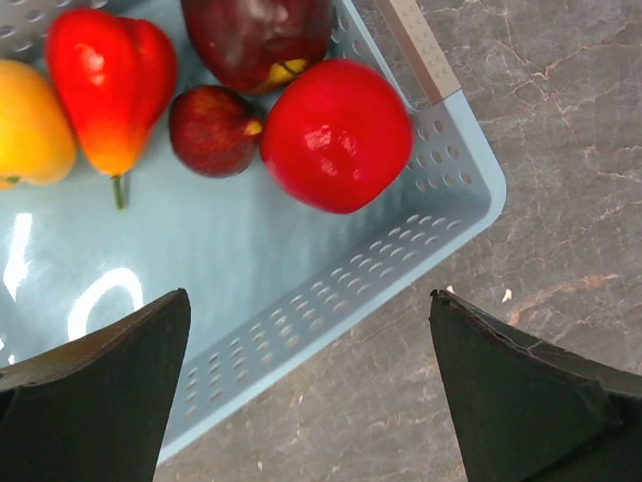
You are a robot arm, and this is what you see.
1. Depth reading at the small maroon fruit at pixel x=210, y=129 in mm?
220
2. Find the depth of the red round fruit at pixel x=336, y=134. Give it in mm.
201
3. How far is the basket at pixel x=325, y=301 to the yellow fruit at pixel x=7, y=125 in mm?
168
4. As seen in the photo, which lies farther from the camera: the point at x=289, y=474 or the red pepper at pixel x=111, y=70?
point at x=289, y=474
